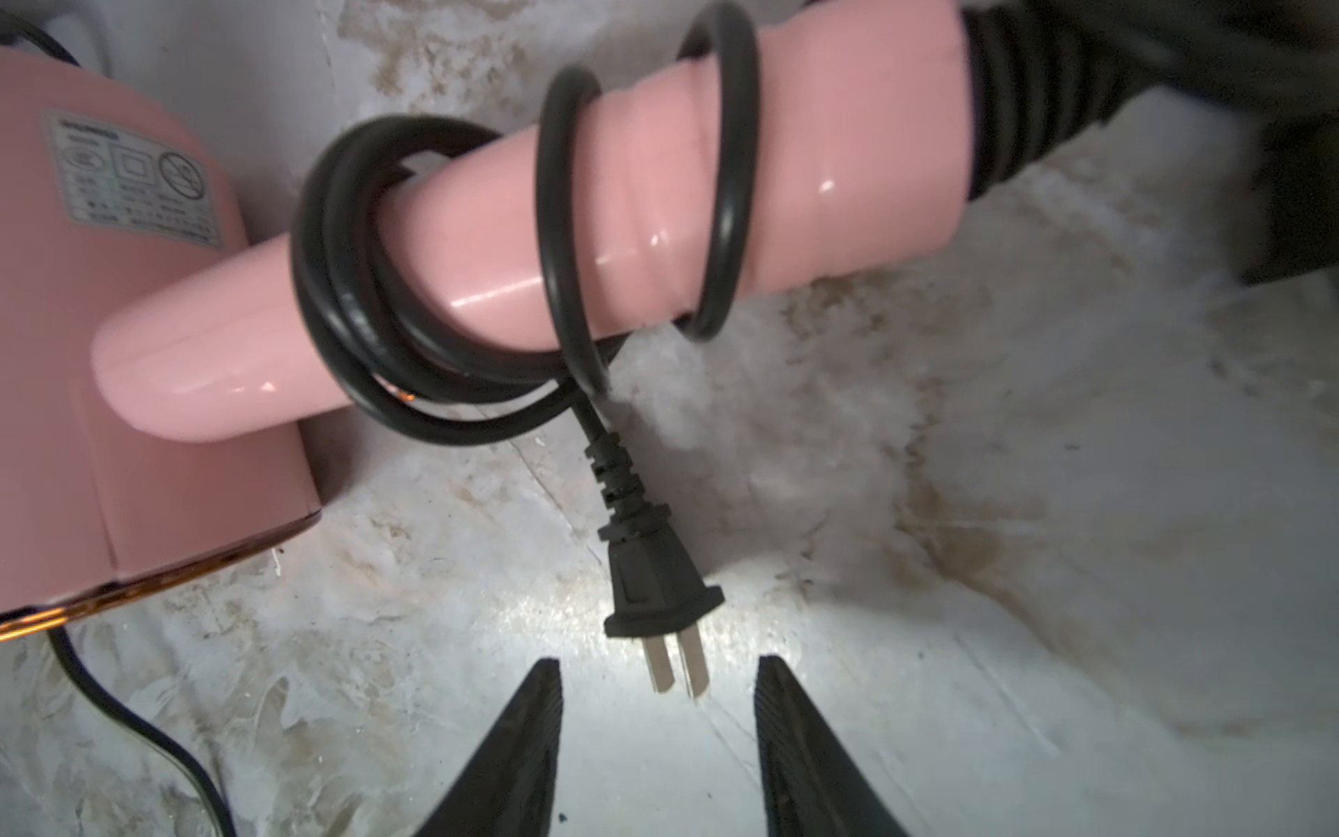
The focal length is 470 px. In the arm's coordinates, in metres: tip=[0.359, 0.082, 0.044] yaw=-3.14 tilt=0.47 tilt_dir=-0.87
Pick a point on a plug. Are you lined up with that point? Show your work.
Plug: at (652, 572)
Going straight down, the gripper lands at: (682, 643)
Error right in the picture ≈ -0.006 m
Error up in the picture ≈ 0.017 m
Picture right, in the arm's axes = (cos(yaw), sin(yaw)) = (cos(-3.14), sin(-3.14)) = (-1.000, -0.002)
Picture up, in the arm's axes = (-sin(yaw), cos(yaw)) = (0.002, -1.000)
Move = error right * picture right + error up * picture up = -0.006 * (-1.000, -0.002) + 0.017 * (0.002, -1.000) = (0.006, -0.017) m
Target = tip + move = (0.359, 0.082) + (0.006, -0.017) = (0.365, 0.065) m
Distance to move = sqrt(0.006^2 + (-0.017)^2) = 0.018 m
Lined up (within 0.02 m)? 0.018 < 0.02, so yes
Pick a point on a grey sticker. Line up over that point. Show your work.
Grey sticker: at (134, 178)
Going straight down, the gripper lands at: (682, 643)
Error right in the picture ≈ -0.128 m
Error up in the picture ≈ 0.099 m
Picture right, in the arm's axes = (cos(yaw), sin(yaw)) = (cos(-3.14), sin(-3.14)) = (-1.000, -0.002)
Picture up, in the arm's axes = (-sin(yaw), cos(yaw)) = (0.002, -1.000)
Move = error right * picture right + error up * picture up = -0.128 * (-1.000, -0.002) + 0.099 * (0.002, -1.000) = (0.128, -0.099) m
Target = tip + move = (0.359, 0.082) + (0.128, -0.099) = (0.487, -0.017) m
Distance to move = sqrt(0.128^2 + (-0.099)^2) = 0.162 m
Already lined up (within 0.02 m)? 0.162 >= 0.02, so no
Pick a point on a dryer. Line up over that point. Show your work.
Dryer: at (145, 326)
Going straight down, the gripper lands at: (682, 643)
Error right in the picture ≈ -0.104 m
Error up in the picture ≈ 0.066 m
Picture right, in the arm's axes = (cos(yaw), sin(yaw)) = (cos(-3.14), sin(-3.14)) = (-1.000, -0.002)
Picture up, in the arm's axes = (-sin(yaw), cos(yaw)) = (0.002, -1.000)
Move = error right * picture right + error up * picture up = -0.104 * (-1.000, -0.002) + 0.066 * (0.002, -1.000) = (0.104, -0.066) m
Target = tip + move = (0.359, 0.082) + (0.104, -0.066) = (0.463, 0.016) m
Distance to move = sqrt(0.104^2 + (-0.066)^2) = 0.123 m
Already lined up (within 0.02 m)? 0.123 >= 0.02, so no
